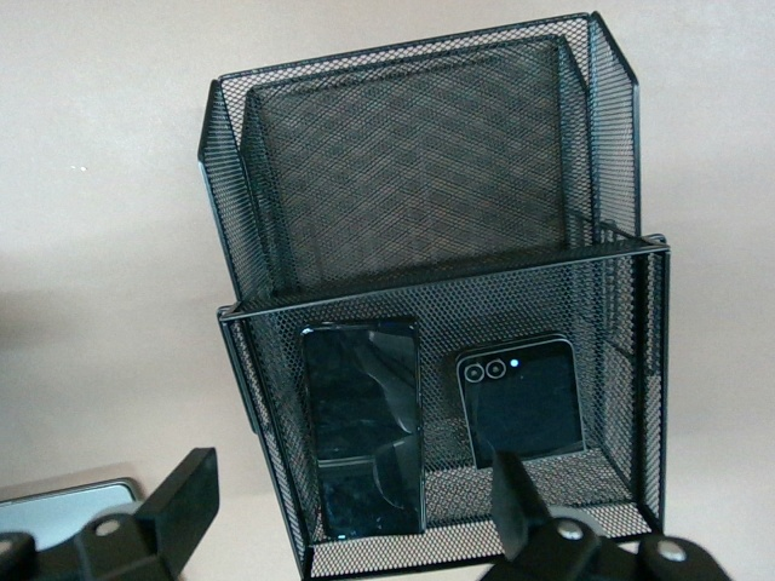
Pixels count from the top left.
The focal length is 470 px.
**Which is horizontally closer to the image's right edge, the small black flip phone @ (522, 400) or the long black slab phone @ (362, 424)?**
The small black flip phone

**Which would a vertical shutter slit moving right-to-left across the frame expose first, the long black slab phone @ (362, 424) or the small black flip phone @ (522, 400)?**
The small black flip phone

